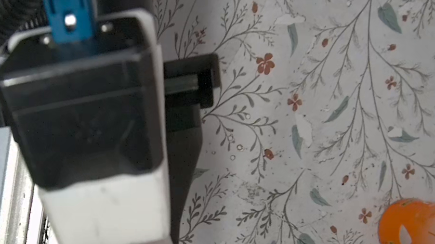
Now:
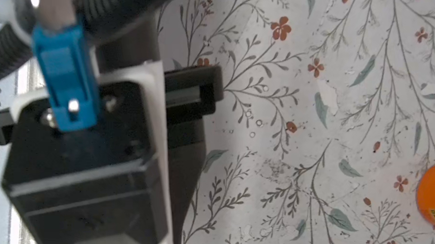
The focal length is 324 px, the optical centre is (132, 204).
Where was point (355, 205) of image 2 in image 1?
[322, 232]
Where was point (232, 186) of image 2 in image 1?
[210, 203]
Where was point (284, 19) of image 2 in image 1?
[269, 56]
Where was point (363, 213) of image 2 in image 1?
[329, 240]
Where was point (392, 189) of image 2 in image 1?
[357, 220]
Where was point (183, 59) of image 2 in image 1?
hidden
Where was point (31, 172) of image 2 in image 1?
moved
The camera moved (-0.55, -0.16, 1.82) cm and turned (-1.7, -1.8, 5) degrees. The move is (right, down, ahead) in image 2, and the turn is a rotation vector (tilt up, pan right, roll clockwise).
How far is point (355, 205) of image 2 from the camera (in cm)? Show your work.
Same point in image 1: (322, 232)
Lens distortion: small
Without the rotation = (322, 232) rotated by (1.7, 1.8, -5) degrees = (337, 205)
Parallax in x = 337 − 355 = -18 px
Pixels from centre = 337 − 132 = 205 px
Depth = (focal length × move right − pixels from centre × move ahead) ÷ parallax = (324 × (-0.55) − 205 × 1.82) ÷ (-18) = (-178.2 − 373.1) ÷ (-18) = -551.3 ÷ (-18) = 30.6 cm
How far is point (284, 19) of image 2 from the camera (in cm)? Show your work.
Same point in image 1: (269, 56)
Lens distortion: small, but non-square pixels can throw off triangulation
Depth by eye ≈ 29.2 cm
